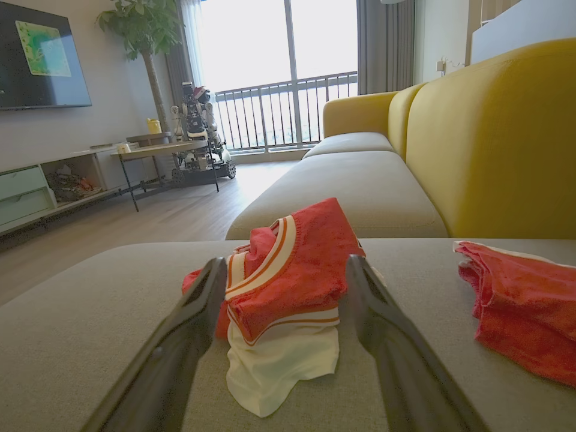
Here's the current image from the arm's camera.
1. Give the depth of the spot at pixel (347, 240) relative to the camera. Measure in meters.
Approx. 0.302 m
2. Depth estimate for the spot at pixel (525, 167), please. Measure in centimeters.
Approx. 56.7 cm
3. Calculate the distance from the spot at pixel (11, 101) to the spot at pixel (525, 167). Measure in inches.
Approx. 118.3 in
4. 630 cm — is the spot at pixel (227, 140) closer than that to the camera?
Yes
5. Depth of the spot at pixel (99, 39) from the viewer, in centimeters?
Approx. 297.0 cm
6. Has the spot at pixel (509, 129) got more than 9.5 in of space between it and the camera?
Yes
